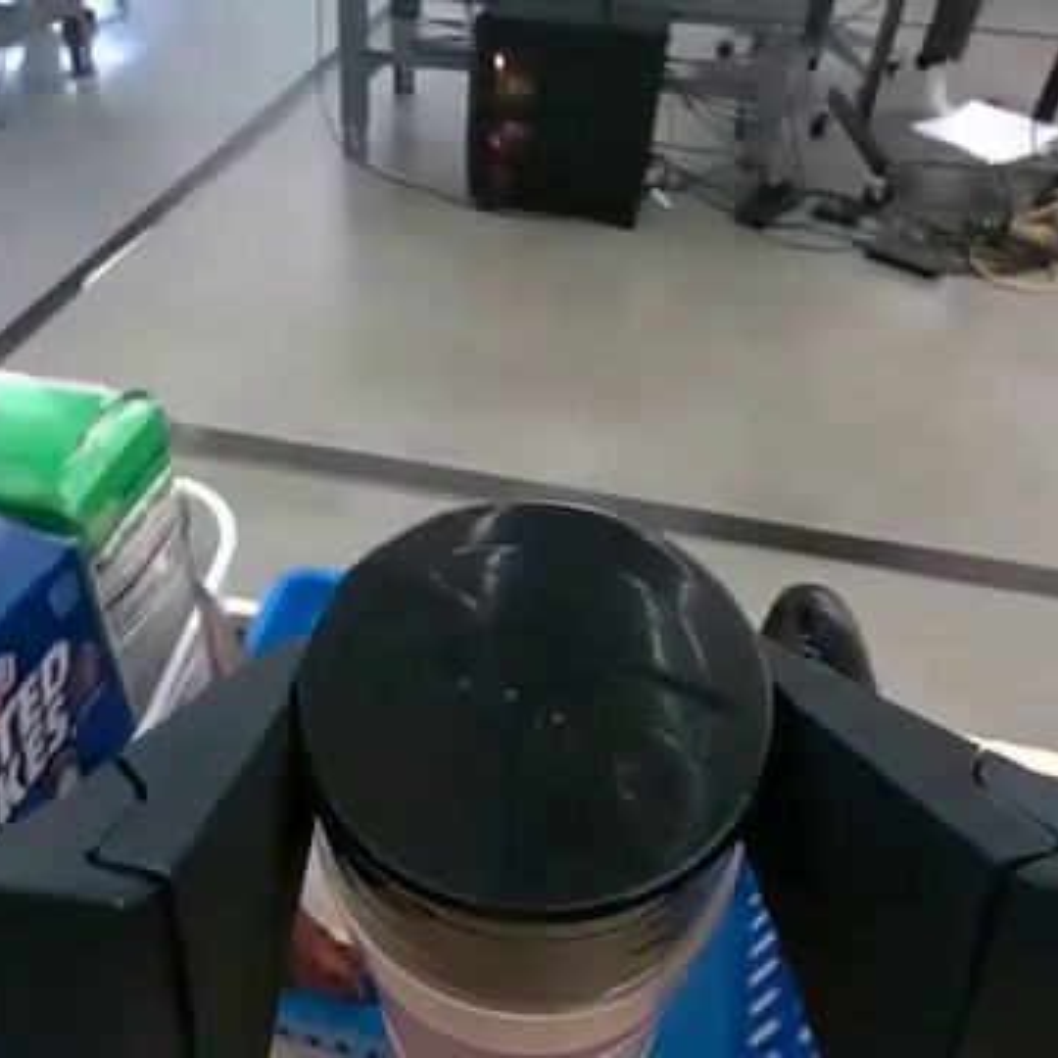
please estimate depth for the blue bin near (x=730, y=1015)
Report lengths in mm.
223 mm

From this photo, how wide is the black lid near (x=533, y=689) in mm?
42 mm

What's the distance to the black lid near (x=533, y=689) from the camera position in mm?
86 mm

